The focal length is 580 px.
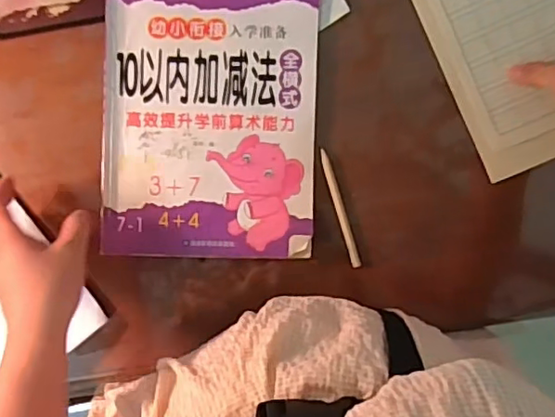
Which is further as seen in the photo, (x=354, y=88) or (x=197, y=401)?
(x=354, y=88)

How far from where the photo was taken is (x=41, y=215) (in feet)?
1.717

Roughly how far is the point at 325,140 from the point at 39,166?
26.2 cm

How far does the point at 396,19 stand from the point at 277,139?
15.1cm

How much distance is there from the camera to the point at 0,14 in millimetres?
510

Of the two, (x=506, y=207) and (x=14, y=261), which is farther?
(x=506, y=207)

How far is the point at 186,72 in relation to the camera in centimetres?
50.6

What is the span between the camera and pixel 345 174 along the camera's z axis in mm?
533

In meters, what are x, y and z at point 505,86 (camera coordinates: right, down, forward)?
(0.196, -0.106, 0.529)

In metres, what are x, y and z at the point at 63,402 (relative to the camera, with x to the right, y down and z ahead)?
(-0.151, 0.137, 0.399)

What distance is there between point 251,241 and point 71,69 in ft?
0.745

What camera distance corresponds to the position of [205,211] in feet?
1.681

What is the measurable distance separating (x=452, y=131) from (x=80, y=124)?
1.094 ft

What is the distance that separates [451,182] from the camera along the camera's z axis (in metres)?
0.536

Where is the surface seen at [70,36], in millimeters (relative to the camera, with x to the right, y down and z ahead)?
(-189, -157, 516)

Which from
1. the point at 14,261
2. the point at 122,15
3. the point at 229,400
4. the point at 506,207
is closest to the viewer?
the point at 229,400

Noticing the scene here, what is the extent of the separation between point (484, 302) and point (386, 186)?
0.149 m

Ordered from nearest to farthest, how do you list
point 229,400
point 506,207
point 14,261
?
point 229,400 < point 14,261 < point 506,207

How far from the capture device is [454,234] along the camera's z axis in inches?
21.54

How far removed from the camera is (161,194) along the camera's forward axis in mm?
508

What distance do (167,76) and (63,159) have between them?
12.4 centimetres

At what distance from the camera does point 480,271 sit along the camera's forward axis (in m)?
0.561

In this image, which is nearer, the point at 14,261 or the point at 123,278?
the point at 14,261
